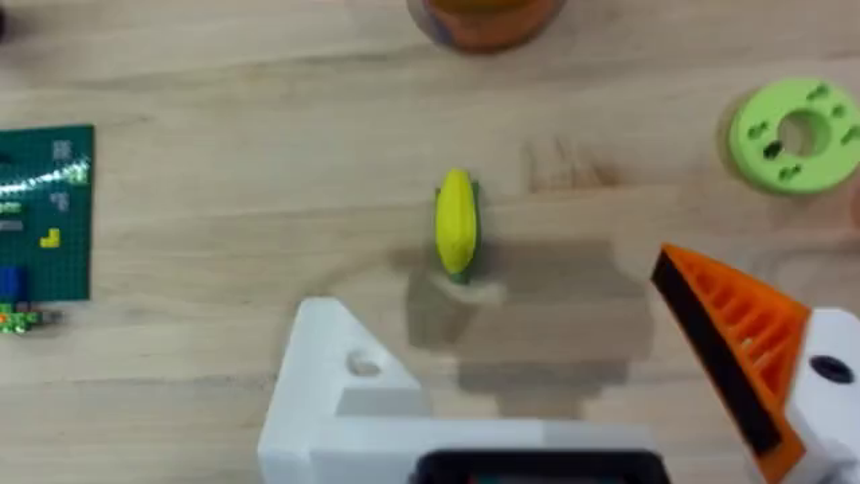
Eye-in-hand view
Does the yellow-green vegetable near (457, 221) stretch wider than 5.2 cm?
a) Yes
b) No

b

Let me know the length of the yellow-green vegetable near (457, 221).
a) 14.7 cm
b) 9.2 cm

b

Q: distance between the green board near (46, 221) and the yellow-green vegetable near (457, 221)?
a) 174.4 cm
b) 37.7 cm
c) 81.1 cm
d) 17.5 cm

b

